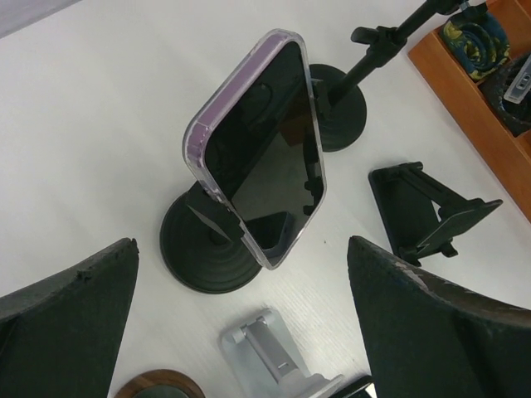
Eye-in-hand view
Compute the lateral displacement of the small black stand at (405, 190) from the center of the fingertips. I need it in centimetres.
19.5 centimetres right
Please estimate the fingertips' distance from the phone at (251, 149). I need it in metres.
0.043 metres
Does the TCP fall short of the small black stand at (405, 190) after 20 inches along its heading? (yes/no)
no
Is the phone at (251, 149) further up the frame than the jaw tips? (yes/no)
yes
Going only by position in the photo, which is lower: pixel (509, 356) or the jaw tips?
pixel (509, 356)
